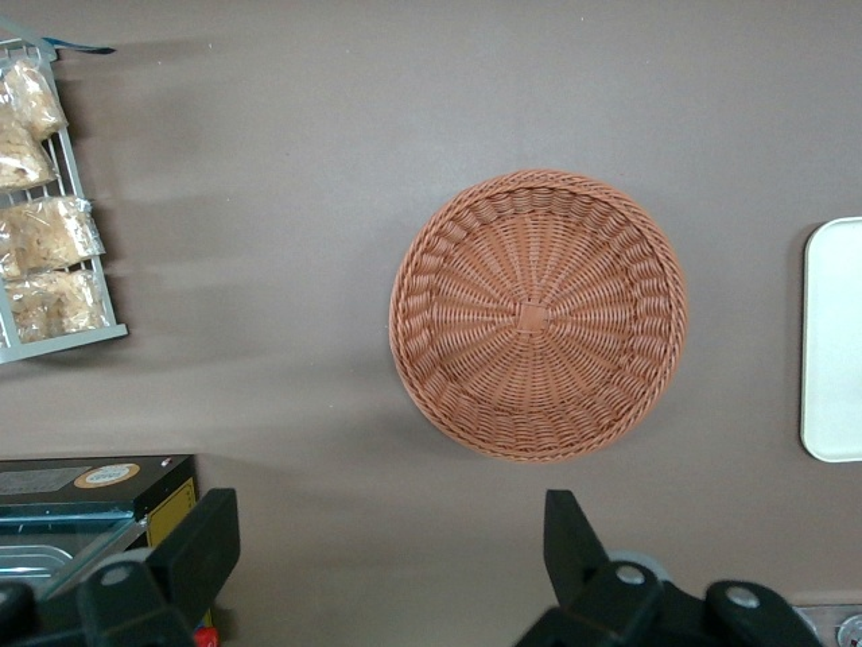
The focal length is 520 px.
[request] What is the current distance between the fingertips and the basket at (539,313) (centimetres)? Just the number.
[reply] 42.1
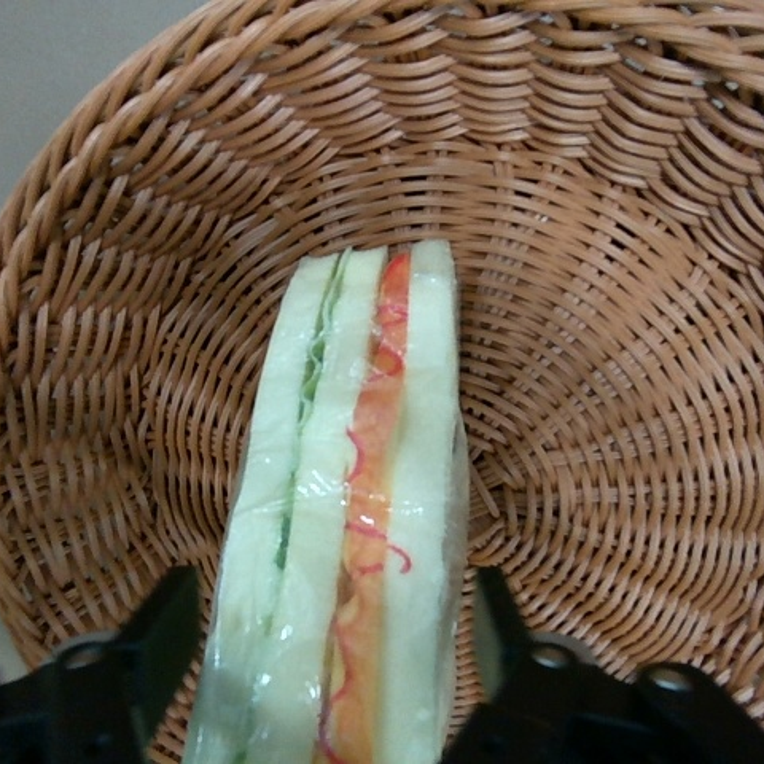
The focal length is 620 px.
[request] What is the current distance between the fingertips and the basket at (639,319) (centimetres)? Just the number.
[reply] 11.5
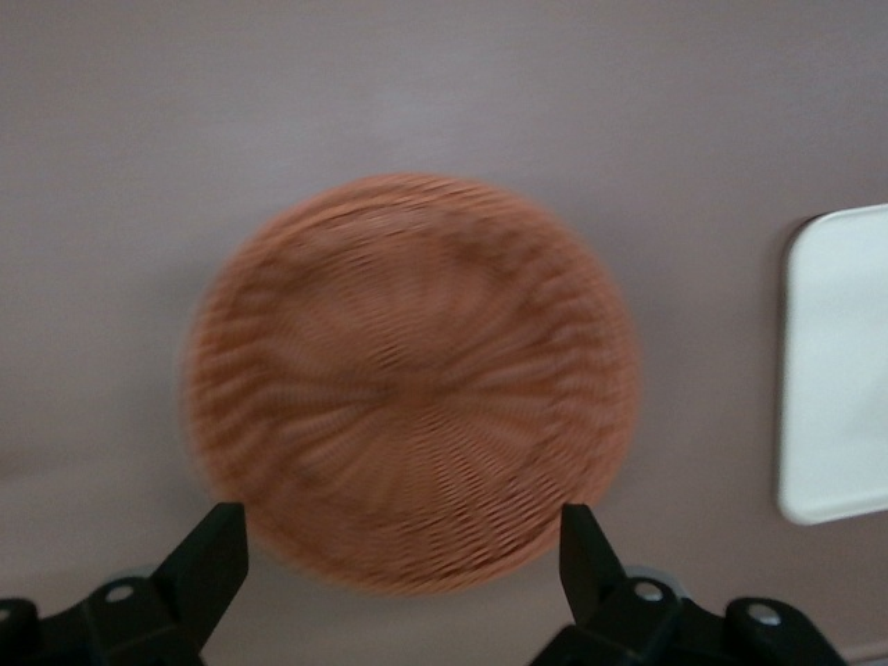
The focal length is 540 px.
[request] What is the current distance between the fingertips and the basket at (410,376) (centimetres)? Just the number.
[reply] 22.7
